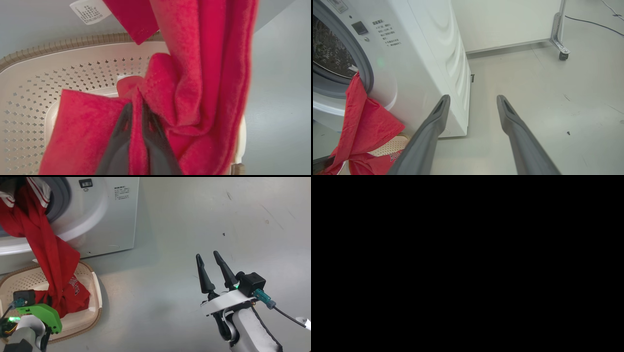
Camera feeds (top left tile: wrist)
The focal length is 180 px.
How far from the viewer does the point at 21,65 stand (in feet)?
0.637

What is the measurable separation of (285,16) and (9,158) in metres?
0.596

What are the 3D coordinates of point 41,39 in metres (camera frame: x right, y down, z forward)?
(-0.140, -0.058, 0.209)

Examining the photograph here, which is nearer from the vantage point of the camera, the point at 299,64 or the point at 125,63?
the point at 125,63

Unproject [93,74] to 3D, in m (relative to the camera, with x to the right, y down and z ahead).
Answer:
(-0.094, -0.020, 0.272)

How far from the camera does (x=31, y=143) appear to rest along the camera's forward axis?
0.259 m

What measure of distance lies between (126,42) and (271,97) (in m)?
0.318

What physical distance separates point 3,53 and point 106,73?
0.456 ft

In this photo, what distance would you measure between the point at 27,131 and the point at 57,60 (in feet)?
0.429

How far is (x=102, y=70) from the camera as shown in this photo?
10.59 inches

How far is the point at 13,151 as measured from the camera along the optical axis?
22.6 centimetres

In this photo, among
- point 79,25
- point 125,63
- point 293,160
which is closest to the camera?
point 79,25

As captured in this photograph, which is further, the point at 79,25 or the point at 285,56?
the point at 285,56

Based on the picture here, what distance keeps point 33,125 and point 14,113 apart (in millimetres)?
46

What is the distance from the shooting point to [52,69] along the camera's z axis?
0.741ft

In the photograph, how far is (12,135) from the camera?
22.9cm

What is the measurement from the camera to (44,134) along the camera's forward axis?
28.8cm

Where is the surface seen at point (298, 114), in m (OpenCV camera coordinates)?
(0.283, 0.053, 0.378)

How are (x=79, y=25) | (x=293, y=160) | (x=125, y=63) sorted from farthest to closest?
1. (x=293, y=160)
2. (x=125, y=63)
3. (x=79, y=25)

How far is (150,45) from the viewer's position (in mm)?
226

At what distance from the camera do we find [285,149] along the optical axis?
14.09 inches

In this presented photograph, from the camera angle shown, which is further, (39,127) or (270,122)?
(270,122)

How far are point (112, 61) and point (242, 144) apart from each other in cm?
18.2
